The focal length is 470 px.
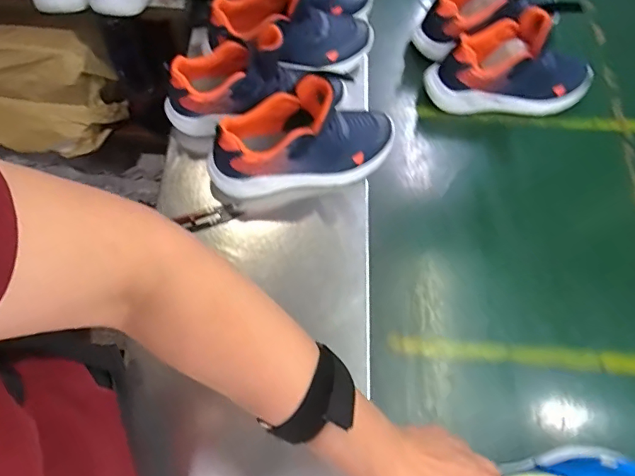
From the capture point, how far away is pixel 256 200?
601 millimetres

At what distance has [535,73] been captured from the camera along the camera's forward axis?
707 millimetres

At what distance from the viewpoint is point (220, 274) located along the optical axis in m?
0.278

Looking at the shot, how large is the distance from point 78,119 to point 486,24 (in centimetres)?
71.9

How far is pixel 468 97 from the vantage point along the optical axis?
0.695 metres

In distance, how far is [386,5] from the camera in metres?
0.897

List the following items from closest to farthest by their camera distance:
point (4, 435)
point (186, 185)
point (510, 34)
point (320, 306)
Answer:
point (4, 435)
point (320, 306)
point (186, 185)
point (510, 34)

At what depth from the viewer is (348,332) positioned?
1.768 feet

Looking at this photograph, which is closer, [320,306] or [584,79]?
[320,306]

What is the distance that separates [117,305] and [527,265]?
54.9cm

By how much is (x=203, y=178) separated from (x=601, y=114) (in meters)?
0.608

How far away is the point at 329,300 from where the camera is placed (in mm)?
548

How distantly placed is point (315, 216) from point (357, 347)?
0.542ft

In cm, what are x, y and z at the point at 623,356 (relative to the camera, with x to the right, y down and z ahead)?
(35.7, 13.9, 58.8)

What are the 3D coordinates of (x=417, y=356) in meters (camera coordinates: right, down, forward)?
(0.115, 0.137, 0.559)

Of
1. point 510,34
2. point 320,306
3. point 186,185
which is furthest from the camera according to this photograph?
point 510,34

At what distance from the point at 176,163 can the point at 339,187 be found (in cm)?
21.8

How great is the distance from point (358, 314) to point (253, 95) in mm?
291

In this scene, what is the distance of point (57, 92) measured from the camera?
2.736 feet

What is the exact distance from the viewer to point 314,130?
0.531 metres

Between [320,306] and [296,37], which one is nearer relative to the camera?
[320,306]

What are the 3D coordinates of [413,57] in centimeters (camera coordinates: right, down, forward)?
(15.2, -28.9, 77.5)

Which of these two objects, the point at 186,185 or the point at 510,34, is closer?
the point at 186,185
